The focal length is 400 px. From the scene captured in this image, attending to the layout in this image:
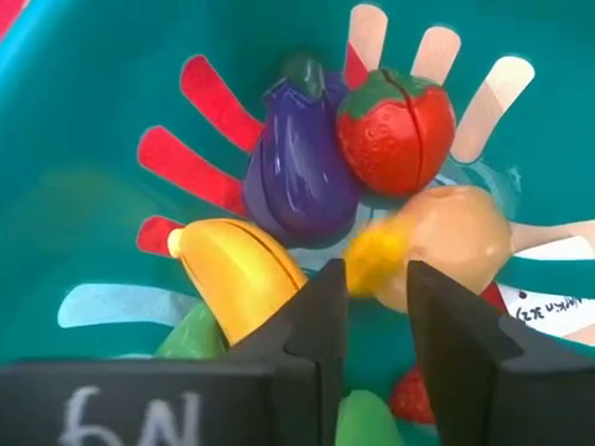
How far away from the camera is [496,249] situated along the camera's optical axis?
13.2 cm

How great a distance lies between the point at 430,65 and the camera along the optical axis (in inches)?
5.65

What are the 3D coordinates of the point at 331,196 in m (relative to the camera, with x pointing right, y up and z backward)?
(0.013, 0.010, -0.153)

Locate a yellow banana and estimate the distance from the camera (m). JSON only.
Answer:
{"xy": [239, 275], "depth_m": 0.139}

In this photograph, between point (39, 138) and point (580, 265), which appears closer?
point (39, 138)

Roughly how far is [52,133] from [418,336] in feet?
0.32

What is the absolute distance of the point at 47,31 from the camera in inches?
3.33

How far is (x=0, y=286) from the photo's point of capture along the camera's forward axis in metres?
0.10

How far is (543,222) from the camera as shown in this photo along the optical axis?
0.462ft

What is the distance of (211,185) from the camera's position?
16.2 cm

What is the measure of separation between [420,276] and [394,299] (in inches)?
1.71

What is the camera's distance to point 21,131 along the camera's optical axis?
0.09 metres

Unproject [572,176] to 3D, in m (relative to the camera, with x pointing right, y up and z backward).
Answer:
(0.094, 0.016, -0.128)

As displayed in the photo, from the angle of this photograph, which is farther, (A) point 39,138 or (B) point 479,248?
(B) point 479,248

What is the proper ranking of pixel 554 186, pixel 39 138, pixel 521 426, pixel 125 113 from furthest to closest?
pixel 554 186 > pixel 125 113 > pixel 39 138 > pixel 521 426

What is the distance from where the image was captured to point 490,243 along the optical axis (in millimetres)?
132

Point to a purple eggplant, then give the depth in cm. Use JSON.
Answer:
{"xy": [301, 167], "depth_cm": 15.0}

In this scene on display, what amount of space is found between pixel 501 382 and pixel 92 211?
10.7 centimetres

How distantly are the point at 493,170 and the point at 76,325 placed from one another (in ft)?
0.52

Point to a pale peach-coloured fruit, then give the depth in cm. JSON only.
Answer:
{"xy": [454, 242], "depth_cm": 13.1}

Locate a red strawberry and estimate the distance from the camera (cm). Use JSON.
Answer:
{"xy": [397, 124], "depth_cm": 13.7}
